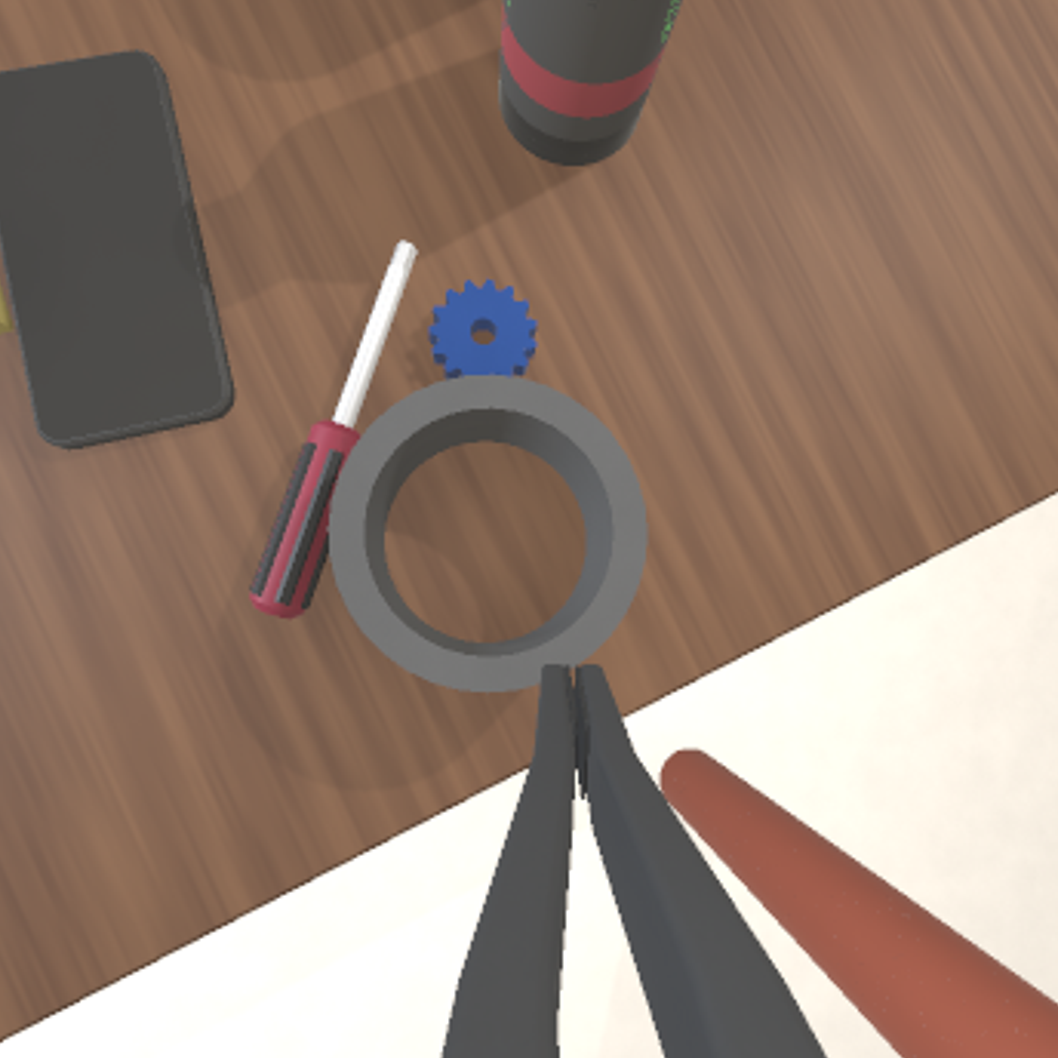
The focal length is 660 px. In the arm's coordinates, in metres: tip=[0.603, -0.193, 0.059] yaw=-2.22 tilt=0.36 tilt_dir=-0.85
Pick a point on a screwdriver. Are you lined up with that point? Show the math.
Screwdriver: at (321, 465)
Spot straight below the gripper: (534, 658)
Gap right in the picture ≈ -0.071 m
Gap up in the picture ≈ 0.062 m
Picture right, in the arm's axes = (cos(yaw), sin(yaw)) = (cos(-2.22), sin(-2.22)) = (-0.605, -0.797)
Picture up, in the arm's axes = (-sin(yaw), cos(yaw)) = (0.797, -0.605)
Move = gap right * picture right + gap up * picture up = -0.071 * (-0.605, -0.797) + 0.062 * (0.797, -0.605) = (0.092, 0.019) m
New position = tip + move = (0.603, -0.193) + (0.092, 0.019) = (0.695, -0.174) m
Distance to move = sqrt(0.092^2 + 0.019^2) = 0.094 m
Lined up (within 0.02 m)? 0.094 >= 0.02, so no
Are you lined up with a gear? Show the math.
Gear: at (478, 318)
Spot straight below the gripper: (534, 658)
Gap right in the picture ≈ -0.018 m
Gap up in the picture ≈ 0.119 m
Picture right, in the arm's axes = (cos(yaw), sin(yaw)) = (cos(-2.22), sin(-2.22)) = (-0.605, -0.797)
Picture up, in the arm's axes = (-sin(yaw), cos(yaw)) = (0.797, -0.605)
Move = gap right * picture right + gap up * picture up = -0.018 * (-0.605, -0.797) + 0.119 * (0.797, -0.605) = (0.106, -0.058) m
New position = tip + move = (0.603, -0.193) + (0.106, -0.058) = (0.709, -0.251) m
Distance to move = sqrt(0.106^2 + (-0.058)^2) = 0.121 m
Lined up (within 0.02 m)? 0.121 >= 0.02, so no
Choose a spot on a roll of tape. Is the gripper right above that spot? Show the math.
Roll of tape: at (512, 425)
Spot straight below the gripper: (534, 658)
Gap right in the picture ≈ -0.007 m
Gap up in the picture ≈ 0.075 m
Picture right, in the arm's axes = (cos(yaw), sin(yaw)) = (cos(-2.22), sin(-2.22)) = (-0.605, -0.797)
Picture up, in the arm's axes = (-sin(yaw), cos(yaw)) = (0.797, -0.605)
Move = gap right * picture right + gap up * picture up = -0.007 * (-0.605, -0.797) + 0.075 * (0.797, -0.605) = (0.064, -0.040) m
New position = tip + move = (0.603, -0.193) + (0.064, -0.040) = (0.667, -0.233) m
Distance to move = sqrt(0.064^2 + (-0.040)^2) = 0.075 m
Lined up (within 0.02 m)? 0.075 >= 0.02, so no
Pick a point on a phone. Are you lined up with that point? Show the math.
Phone: at (103, 250)
Spot straight below the gripper: (534, 658)
Gap right in the picture ≈ -0.153 m
Gap up in the picture ≈ 0.141 m
Picture right, in the arm's axes = (cos(yaw), sin(yaw)) = (cos(-2.22), sin(-2.22)) = (-0.605, -0.797)
Picture up, in the arm's axes = (-sin(yaw), cos(yaw)) = (0.797, -0.605)
Move = gap right * picture right + gap up * picture up = -0.153 * (-0.605, -0.797) + 0.141 * (0.797, -0.605) = (0.205, 0.037) m
New position = tip + move = (0.603, -0.193) + (0.205, 0.037) = (0.808, -0.156) m
Distance to move = sqrt(0.205^2 + 0.037^2) = 0.208 m
Lined up (within 0.02 m)? 0.208 >= 0.02, so no
